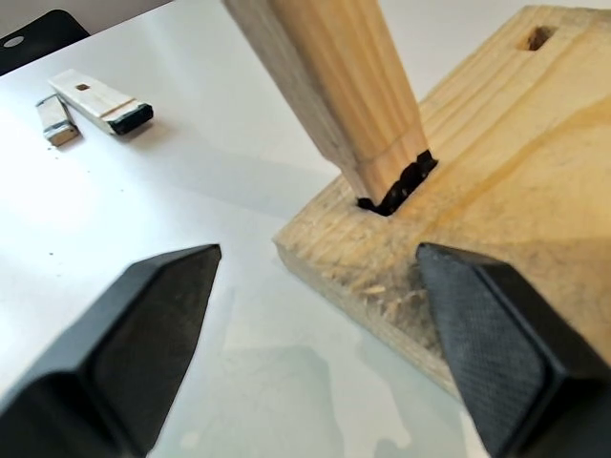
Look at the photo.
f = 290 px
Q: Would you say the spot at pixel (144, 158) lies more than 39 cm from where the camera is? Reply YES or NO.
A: NO.
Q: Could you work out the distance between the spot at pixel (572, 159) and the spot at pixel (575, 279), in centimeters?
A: 5.1 cm.
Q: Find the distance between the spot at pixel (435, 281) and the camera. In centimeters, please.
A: 8.4 cm.
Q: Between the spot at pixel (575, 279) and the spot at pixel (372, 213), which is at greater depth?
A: The spot at pixel (372, 213).
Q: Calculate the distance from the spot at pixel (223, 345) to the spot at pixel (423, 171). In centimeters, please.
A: 10.9 cm.
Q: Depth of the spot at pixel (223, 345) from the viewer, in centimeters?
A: 12.1 cm.
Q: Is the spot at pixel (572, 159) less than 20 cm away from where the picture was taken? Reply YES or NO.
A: YES.
